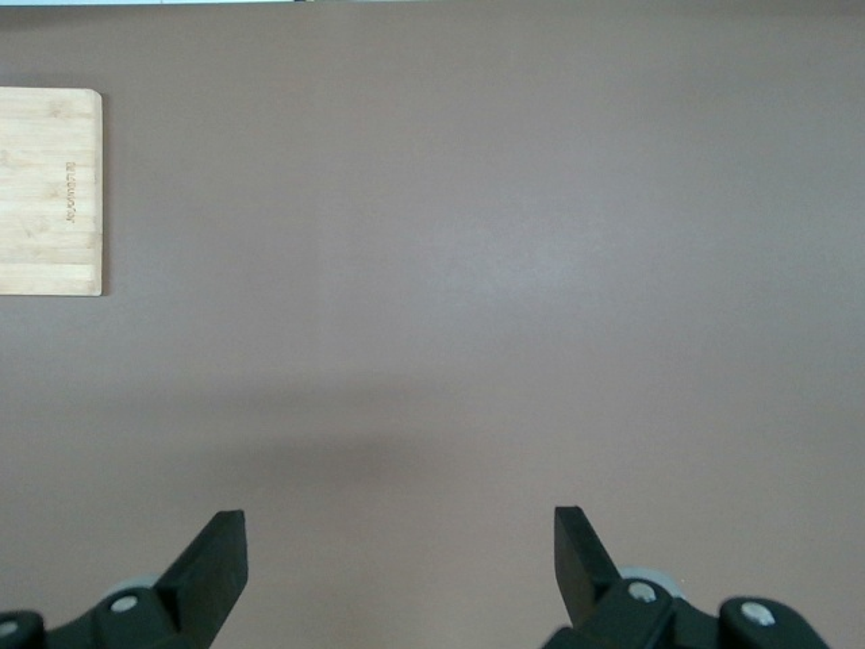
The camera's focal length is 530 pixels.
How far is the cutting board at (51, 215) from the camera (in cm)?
61.5
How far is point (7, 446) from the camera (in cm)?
63.1
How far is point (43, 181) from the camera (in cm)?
60.7
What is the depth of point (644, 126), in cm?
61.6
